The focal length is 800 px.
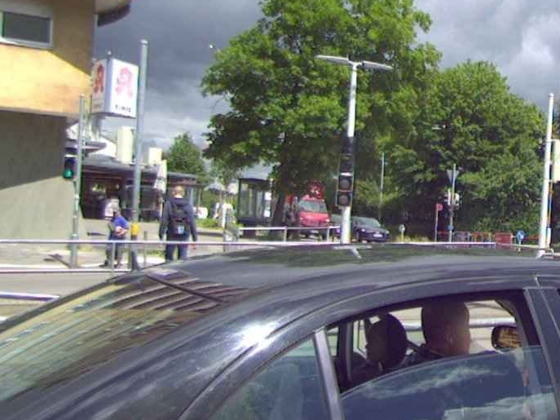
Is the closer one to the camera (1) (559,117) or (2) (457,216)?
(1) (559,117)

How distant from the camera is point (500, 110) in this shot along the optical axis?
201 feet

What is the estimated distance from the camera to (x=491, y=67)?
62534 mm

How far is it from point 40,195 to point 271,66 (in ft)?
30.7

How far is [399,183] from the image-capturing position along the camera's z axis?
67.6 meters

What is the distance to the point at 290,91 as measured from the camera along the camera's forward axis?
31.4m

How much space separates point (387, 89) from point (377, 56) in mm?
3556

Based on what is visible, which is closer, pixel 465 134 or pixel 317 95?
pixel 317 95

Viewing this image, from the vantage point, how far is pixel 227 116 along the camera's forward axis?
3270cm

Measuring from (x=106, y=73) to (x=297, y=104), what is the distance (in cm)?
716

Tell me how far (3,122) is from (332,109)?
1025cm

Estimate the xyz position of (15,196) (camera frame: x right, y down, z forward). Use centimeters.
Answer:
(-744, -35, 2584)

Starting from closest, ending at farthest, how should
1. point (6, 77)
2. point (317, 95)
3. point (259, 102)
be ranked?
point (6, 77), point (317, 95), point (259, 102)

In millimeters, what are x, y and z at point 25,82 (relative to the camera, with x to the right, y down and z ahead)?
(-6896, -3432, 24994)

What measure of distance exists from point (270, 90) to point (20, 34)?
872 cm

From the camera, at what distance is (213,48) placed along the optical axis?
30808mm

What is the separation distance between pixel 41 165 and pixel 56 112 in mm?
1626

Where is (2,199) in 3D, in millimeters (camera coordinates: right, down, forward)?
(-7793, -275, 25878)

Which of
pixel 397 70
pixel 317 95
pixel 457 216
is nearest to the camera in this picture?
pixel 317 95

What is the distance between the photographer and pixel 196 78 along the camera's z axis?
103 feet

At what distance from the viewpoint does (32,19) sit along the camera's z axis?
26233 millimetres

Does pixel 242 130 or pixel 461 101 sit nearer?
pixel 242 130

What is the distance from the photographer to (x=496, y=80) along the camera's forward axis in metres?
63.0
